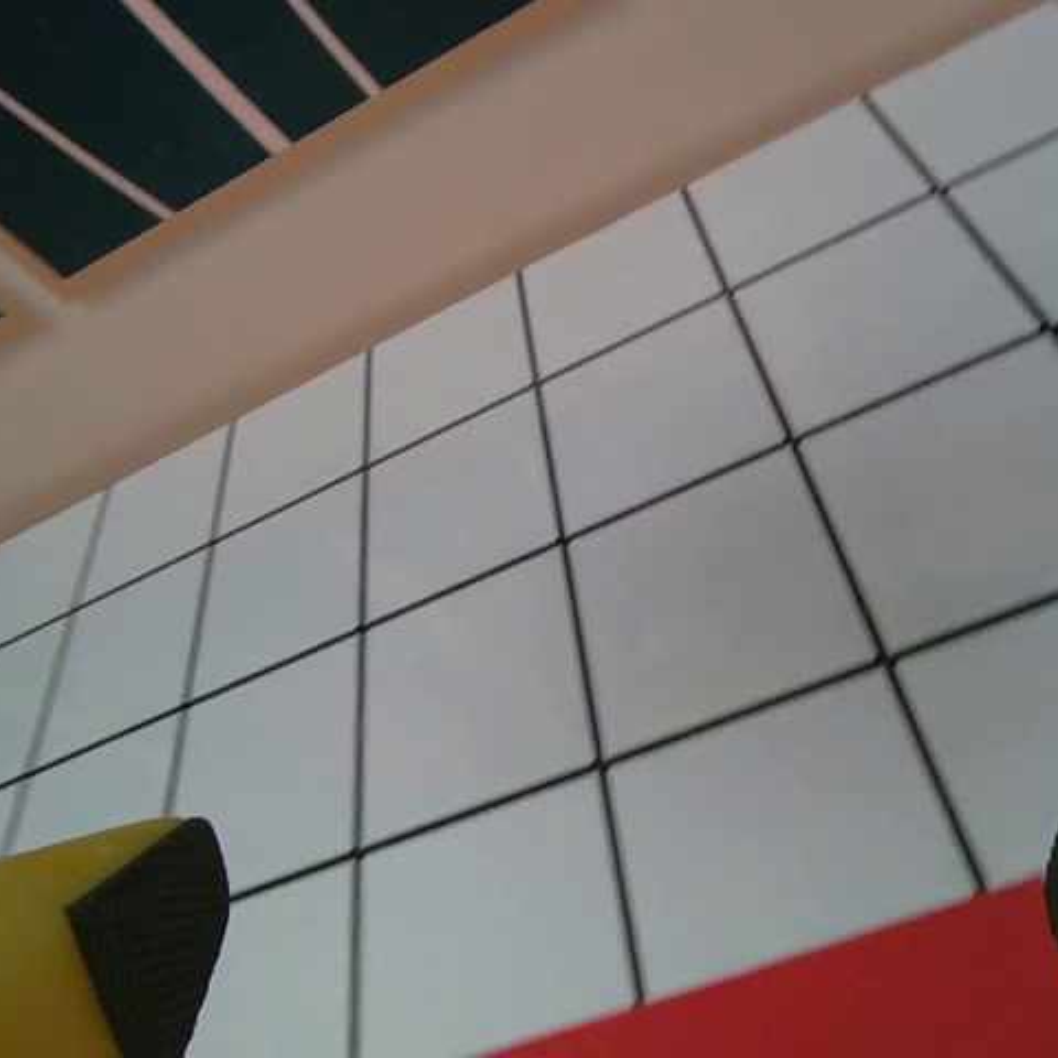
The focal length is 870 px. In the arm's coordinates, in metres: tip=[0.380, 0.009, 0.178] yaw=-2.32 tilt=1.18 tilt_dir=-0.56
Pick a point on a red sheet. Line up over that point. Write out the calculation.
Red sheet: pixel (860, 995)
Spot straight below the gripper: below the picture
Error right in the picture: about -0.012 m
Error up in the picture: about 0.016 m
Picture right, in the arm's axes = (cos(yaw), sin(yaw)) = (cos(-2.32), sin(-2.32)) = (-0.681, -0.732)
Picture up, in the arm's axes = (-sin(yaw), cos(yaw)) = (0.732, -0.681)
Move = error right * picture right + error up * picture up = -0.012 * (-0.681, -0.732) + 0.016 * (0.732, -0.681) = (0.020, -0.002) m
Goal = tip + move = (0.380, 0.009) + (0.020, -0.002) = (0.400, 0.007) m
Distance to move = sqrt(0.020^2 + (-0.002)^2) = 0.02010 m
Lined up before moving (within 0.02 m)? 0.02010 >= 0.02, so no
